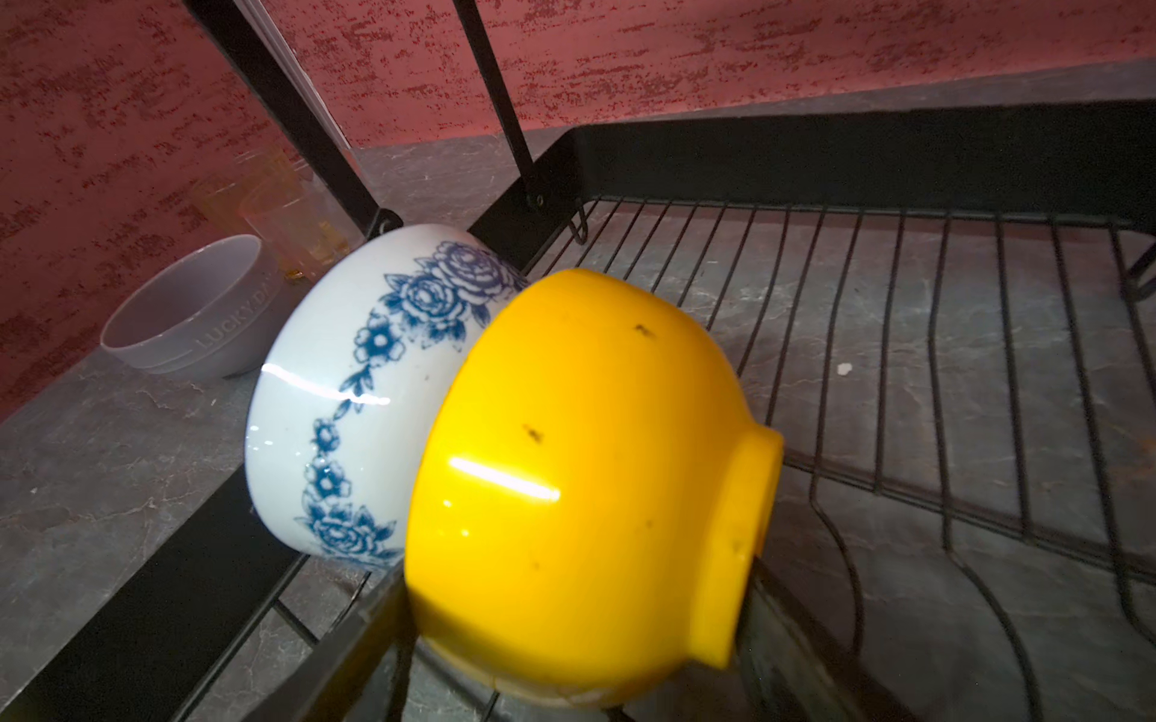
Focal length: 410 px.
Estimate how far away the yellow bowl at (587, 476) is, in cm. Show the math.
Physical size ≈ 6.1 cm
Edge pixels: (425, 449), (764, 540)
Size in pixels = √((764 − 425)² + (540 − 449)²) = 351 px
Distance from the camera = focal length × physical size ÷ size in pixels = 410 × 6.1 ÷ 351 = 7.1 cm
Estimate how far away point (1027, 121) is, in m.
0.174
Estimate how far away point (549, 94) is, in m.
0.474
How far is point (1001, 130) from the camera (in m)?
0.179
